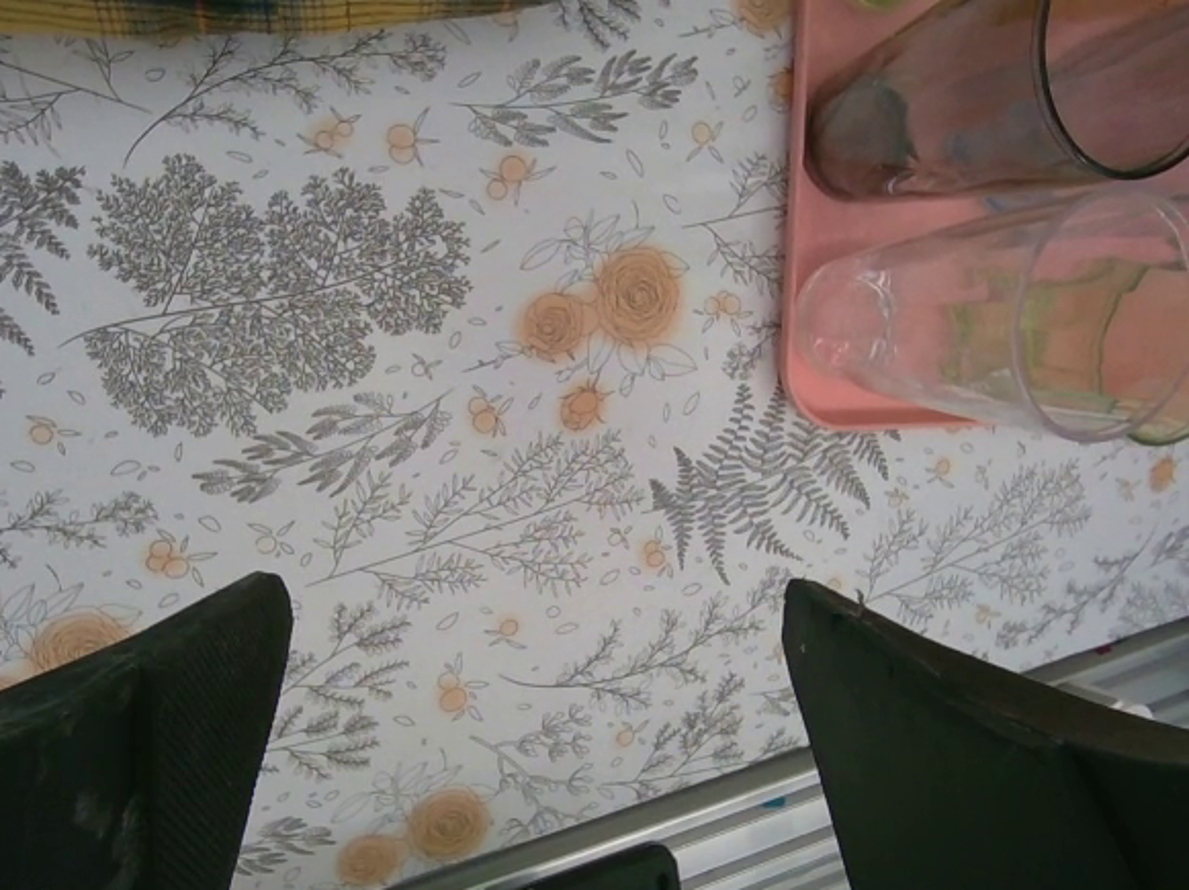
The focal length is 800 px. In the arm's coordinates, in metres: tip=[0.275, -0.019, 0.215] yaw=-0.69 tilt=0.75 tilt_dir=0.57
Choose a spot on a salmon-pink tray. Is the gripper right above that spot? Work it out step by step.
Salmon-pink tray: at (827, 226)
Spot straight below the gripper: (405, 458)
Offset right in the picture ~ 0.203 m
Offset up in the picture ~ 0.105 m
Picture right, in the arm's axes = (cos(yaw), sin(yaw)) = (cos(-0.69), sin(-0.69)) = (0.771, -0.637)
Picture up, in the arm's axes = (-sin(yaw), cos(yaw)) = (0.637, 0.771)
Move = offset right * picture right + offset up * picture up = 0.203 * (0.771, -0.637) + 0.105 * (0.637, 0.771) = (0.223, -0.048) m
New position = tip + move = (0.275, -0.019) + (0.223, -0.048) = (0.498, -0.067) m
Distance to move = sqrt(0.223**2 + (-0.048)**2) = 0.228 m
Lined up (within 0.02 m)? 0.228 >= 0.02, so no
